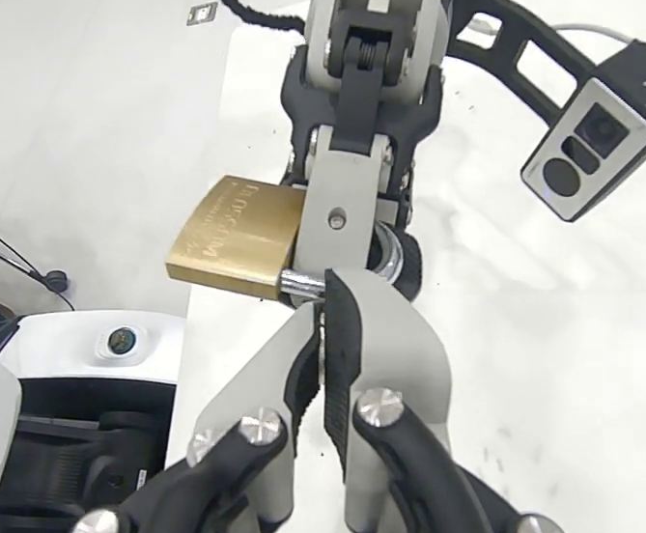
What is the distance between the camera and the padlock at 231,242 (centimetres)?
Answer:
14.1 cm.
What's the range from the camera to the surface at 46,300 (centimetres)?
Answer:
138.8 cm.
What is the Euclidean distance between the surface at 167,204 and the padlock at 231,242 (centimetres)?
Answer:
145.0 cm.
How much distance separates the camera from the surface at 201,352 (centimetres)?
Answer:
36.9 cm.
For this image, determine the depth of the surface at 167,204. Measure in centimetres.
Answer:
149.6 cm.
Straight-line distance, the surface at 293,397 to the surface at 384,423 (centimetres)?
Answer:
2.2 cm.
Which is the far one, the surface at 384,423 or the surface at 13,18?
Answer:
The surface at 13,18.
